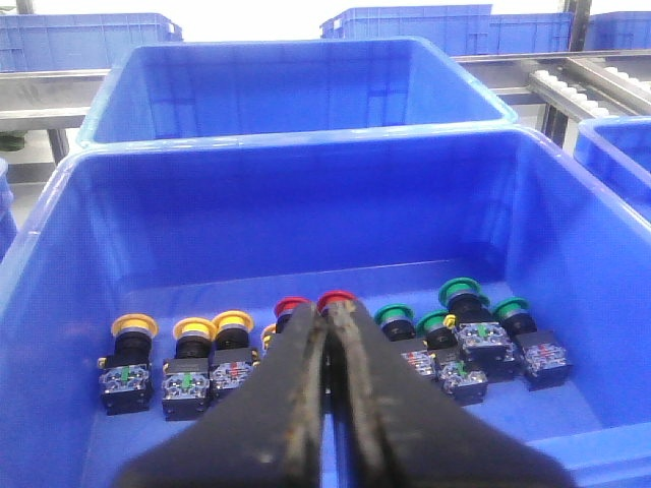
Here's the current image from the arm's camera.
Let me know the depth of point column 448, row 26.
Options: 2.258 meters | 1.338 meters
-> 1.338 meters
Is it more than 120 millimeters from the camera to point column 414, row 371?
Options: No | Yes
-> No
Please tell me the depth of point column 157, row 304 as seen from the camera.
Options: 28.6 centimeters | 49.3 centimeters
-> 49.3 centimeters
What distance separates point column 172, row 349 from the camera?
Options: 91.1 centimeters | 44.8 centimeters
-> 44.8 centimeters
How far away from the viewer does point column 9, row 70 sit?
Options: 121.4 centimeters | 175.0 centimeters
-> 121.4 centimeters
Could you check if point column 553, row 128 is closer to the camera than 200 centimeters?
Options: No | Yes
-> Yes
